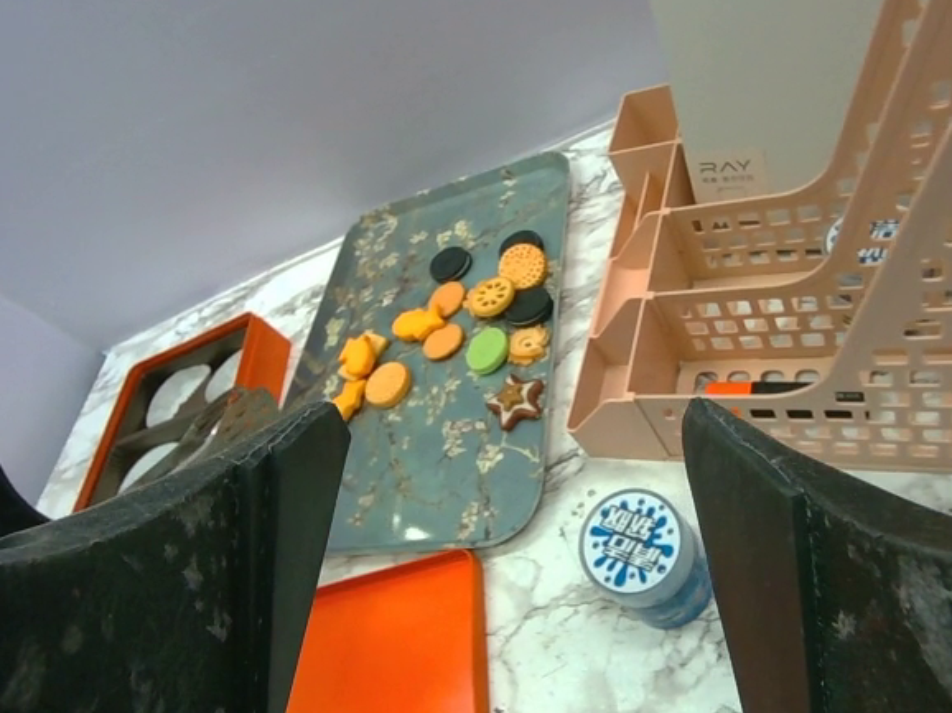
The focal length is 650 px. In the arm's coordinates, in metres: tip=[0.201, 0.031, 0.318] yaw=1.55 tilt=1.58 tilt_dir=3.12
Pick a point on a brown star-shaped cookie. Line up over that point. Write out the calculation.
Brown star-shaped cookie: pixel (514, 402)
Spot straight below the gripper: (761, 688)
Offset right in the image ≈ -0.145 m
Offset up in the image ≈ 0.222 m
Image right, in the arm's axes = (cos(yaw), sin(yaw)) = (cos(1.55), sin(1.55)) = (0.021, 1.000)
Image up, in the arm's axes = (-sin(yaw), cos(yaw)) = (-1.000, 0.021)
Move = offset right * image right + offset up * image up = -0.145 * (0.021, 1.000) + 0.222 * (-1.000, 0.021) = (-0.225, -0.140) m
New position = tip + move = (0.201, 0.031) + (-0.225, -0.140) = (-0.024, -0.109) m
Length of the move = sqrt((-0.225)^2 + (-0.140)^2) = 0.265 m
Already lined up (within 0.02 m)? 0.265 >= 0.02, so no
